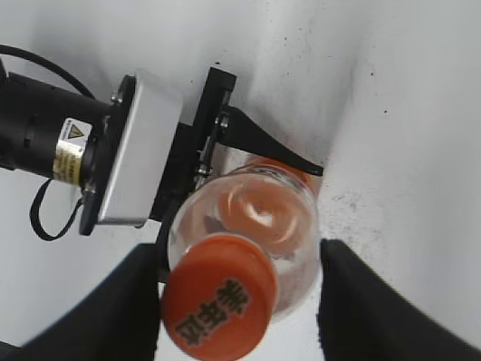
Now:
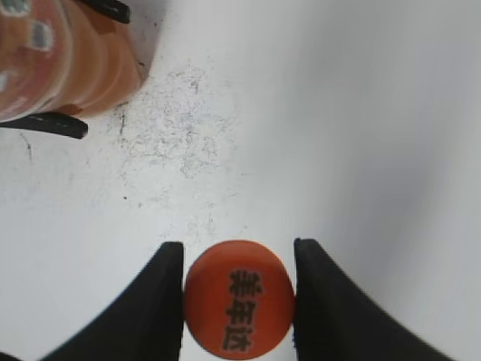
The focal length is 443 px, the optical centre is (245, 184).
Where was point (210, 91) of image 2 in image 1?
[366, 209]
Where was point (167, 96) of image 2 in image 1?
[331, 214]
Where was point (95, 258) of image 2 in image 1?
[275, 339]
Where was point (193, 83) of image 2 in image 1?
[351, 204]
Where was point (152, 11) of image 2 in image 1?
[319, 153]
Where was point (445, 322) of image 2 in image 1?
out of view
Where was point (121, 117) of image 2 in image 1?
hidden
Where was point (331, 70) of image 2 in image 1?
[465, 191]
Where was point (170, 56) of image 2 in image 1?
[334, 185]
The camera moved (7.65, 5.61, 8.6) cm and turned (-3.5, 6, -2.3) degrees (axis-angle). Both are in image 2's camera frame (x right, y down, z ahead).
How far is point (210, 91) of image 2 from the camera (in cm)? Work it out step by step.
In image 1: (366, 209)
Lens distortion: small
With the camera's turn undone = (366, 209) rotated by (3.5, -6, 2.3) degrees = (317, 185)
Parallax in x = 317 − 210 = 107 px
Pixels from centre = 317 − 245 = 72 px
Depth = (focal length × move right − pixels from centre × move ahead) / parallax = (443 × 7.65 − 72 × 8.6) / 107 = (3388.95 − 619.2) / 107 = 2769.75 / 107 = 25.9 cm
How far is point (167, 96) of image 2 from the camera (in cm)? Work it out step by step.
In image 1: (331, 214)
Lens distortion: small
With the camera's turn undone = (331, 214) rotated by (3.5, -6, 2.3) degrees = (283, 189)
Parallax in x = 283 − 167 = 116 px
Pixels from centre = 283 − 245 = 38 px
Depth = (focal length × move right − pixels from centre × move ahead) / parallax = (443 × 7.65 − 38 × 8.6) / 116 = (3388.95 − 326.8) / 116 = 3062.15 / 116 = 26.4 cm
